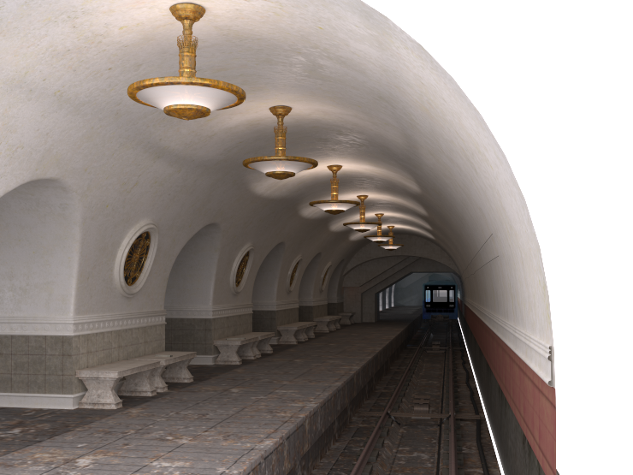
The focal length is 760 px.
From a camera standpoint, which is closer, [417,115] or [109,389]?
[417,115]

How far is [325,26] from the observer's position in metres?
6.38

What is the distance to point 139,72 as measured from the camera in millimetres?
7887

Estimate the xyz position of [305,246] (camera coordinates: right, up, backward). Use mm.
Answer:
(-331, -294, -23480)

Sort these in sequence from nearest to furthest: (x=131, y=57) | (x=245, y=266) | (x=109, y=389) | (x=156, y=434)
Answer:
1. (x=131, y=57)
2. (x=156, y=434)
3. (x=109, y=389)
4. (x=245, y=266)

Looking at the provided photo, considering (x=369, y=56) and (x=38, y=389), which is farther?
(x=38, y=389)

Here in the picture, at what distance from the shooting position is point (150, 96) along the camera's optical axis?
637cm

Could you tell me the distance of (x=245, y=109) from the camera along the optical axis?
10.1 m

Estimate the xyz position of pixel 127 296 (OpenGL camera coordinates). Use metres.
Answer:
(-2.89, -0.90, -11.56)

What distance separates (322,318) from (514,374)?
19975 millimetres

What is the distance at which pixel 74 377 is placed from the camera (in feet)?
32.9

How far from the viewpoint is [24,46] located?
647 cm

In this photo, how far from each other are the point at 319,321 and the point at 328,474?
56.2ft

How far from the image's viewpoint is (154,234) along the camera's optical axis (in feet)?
39.1

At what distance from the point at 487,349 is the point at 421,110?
740cm

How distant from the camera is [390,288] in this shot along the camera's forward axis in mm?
63862

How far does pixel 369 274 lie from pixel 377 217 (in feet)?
30.9

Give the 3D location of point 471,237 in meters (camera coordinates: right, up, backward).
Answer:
(2.56, 0.00, -12.56)

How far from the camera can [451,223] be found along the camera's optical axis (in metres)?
16.0

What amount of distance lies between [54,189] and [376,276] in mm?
26583

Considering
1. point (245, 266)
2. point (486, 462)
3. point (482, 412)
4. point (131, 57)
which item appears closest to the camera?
point (131, 57)

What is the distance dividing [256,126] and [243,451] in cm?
523

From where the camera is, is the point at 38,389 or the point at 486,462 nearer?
the point at 38,389
